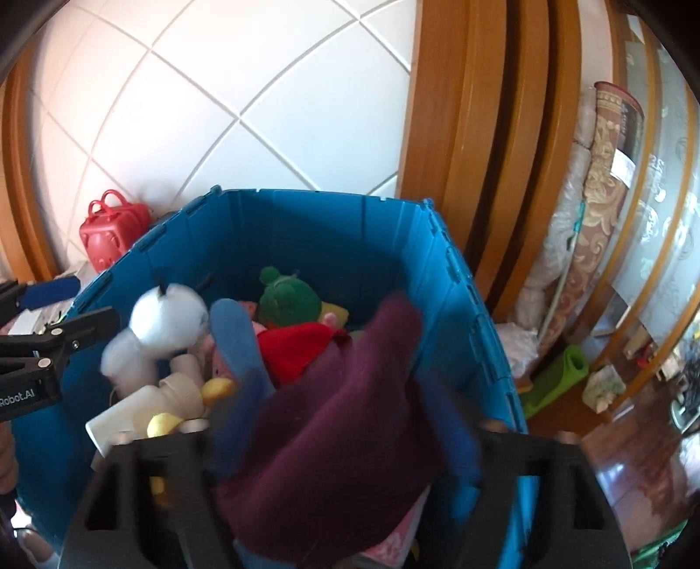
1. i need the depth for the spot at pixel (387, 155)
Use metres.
0.653 m
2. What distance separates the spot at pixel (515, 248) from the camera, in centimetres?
69.7 cm
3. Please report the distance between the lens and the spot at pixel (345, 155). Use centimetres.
65.1 cm
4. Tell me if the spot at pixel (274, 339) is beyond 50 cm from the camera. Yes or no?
No
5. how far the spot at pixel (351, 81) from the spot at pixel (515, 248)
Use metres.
0.659 m
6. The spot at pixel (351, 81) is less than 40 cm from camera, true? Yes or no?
No
